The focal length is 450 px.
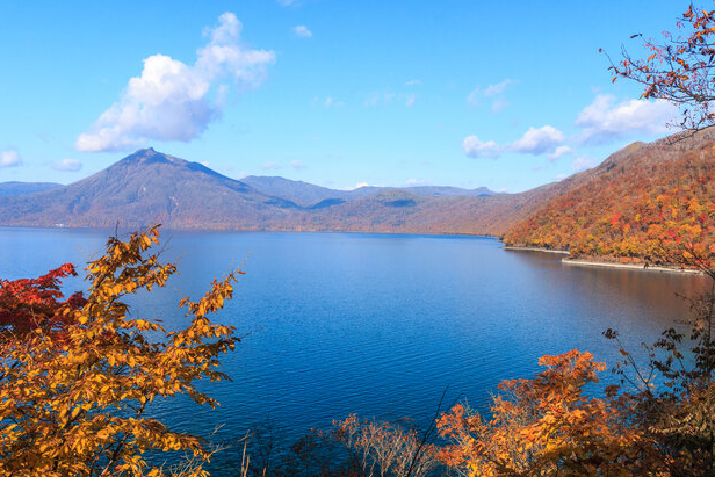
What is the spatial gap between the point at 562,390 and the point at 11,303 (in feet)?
61.3

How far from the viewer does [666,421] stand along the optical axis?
971 centimetres

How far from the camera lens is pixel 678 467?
594 cm

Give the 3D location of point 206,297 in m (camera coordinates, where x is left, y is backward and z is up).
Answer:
(2.51, -7.42, -0.98)

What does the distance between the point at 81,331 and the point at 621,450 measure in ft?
26.7

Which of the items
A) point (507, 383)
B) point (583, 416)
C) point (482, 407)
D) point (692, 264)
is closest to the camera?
point (692, 264)

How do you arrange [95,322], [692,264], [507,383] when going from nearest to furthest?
[95,322] < [692,264] < [507,383]

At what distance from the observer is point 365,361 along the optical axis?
107 ft

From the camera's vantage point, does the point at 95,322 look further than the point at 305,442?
No

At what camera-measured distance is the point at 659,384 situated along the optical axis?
27.3 m

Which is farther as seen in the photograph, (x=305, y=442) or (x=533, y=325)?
(x=533, y=325)

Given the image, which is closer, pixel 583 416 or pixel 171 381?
pixel 171 381

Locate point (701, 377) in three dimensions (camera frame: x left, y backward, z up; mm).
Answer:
(-8934, -11865, -3618)

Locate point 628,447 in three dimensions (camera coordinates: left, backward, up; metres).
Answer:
(-4.67, -7.88, -3.60)

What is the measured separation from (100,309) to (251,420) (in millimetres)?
18213

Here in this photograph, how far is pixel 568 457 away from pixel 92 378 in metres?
6.58

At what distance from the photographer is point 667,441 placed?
28.1 ft

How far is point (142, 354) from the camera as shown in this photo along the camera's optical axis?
7616 millimetres

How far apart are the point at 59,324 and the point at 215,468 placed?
8.55m

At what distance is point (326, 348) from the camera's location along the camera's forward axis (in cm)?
3558

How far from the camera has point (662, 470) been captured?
7.86 meters

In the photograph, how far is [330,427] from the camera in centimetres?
2221

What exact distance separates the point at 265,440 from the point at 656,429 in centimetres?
1586
